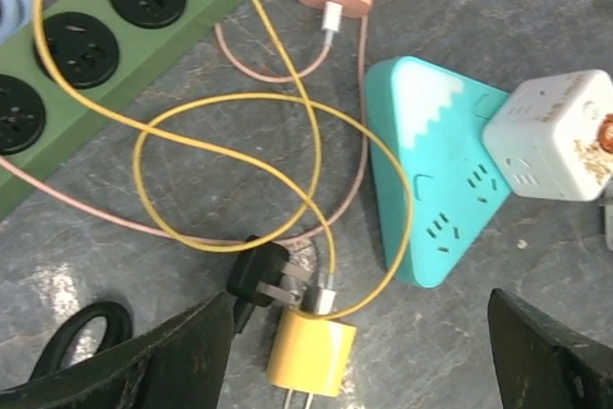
- Which way should the gripper drift, right or left, to bump into the white cube at <560, 137>?
- right
- If a caption for this image read 'the yellow plug at <310, 352> is on the left, the teal mountain-shaped power strip at <429, 113> is on the right', would the caption contain an error?
- no
- Name the side of the white cube at <560, 137> where the teal mountain-shaped power strip at <429, 113> isn't, right or left.
- right
- Going from the top of the image toward the bottom, which do you get to later: the yellow plug at <310, 352> or the teal mountain-shaped power strip at <429, 113>?
- the yellow plug
